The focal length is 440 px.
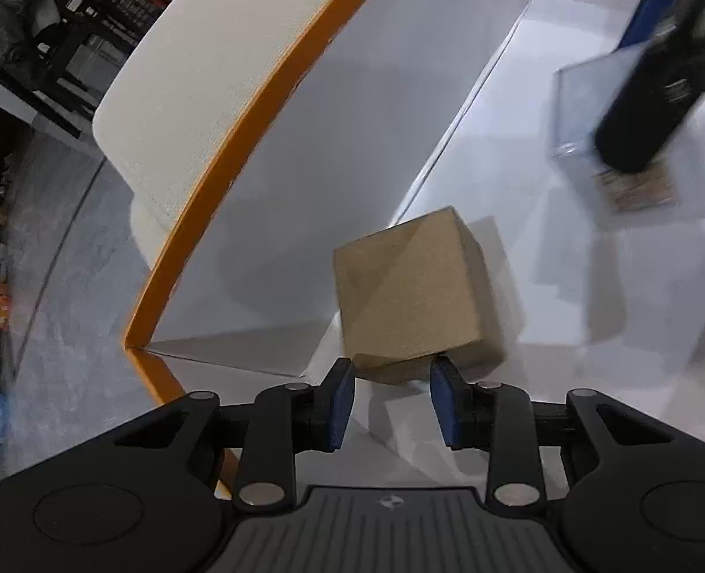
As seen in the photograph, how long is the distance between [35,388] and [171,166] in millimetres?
1990

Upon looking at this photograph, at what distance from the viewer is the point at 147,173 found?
0.27m

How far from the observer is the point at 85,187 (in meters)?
1.71

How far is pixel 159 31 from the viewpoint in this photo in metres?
0.29

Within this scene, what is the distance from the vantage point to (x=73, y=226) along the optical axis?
1.67 metres

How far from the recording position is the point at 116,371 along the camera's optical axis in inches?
46.34

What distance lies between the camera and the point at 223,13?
26.3 cm

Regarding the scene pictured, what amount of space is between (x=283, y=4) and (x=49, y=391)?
73.95 inches

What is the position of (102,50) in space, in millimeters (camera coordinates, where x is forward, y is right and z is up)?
(2103, -1582, 1409)

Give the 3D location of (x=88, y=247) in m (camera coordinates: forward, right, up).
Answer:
(1.505, -1.047, 0.136)

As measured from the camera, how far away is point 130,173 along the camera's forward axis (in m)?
0.28

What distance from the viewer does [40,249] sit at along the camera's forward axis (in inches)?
76.28

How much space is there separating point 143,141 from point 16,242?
3.04 metres

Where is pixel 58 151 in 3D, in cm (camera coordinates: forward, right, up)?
(221.8, -187.3, 80.7)

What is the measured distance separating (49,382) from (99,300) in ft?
1.91

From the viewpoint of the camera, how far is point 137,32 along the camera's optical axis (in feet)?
5.85
